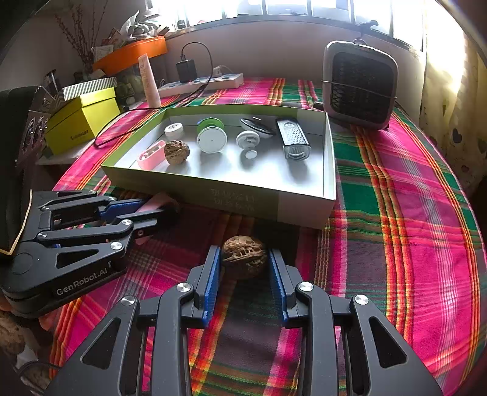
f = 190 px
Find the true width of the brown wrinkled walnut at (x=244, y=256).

1.1 in

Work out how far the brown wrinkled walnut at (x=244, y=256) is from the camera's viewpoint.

4.1 in

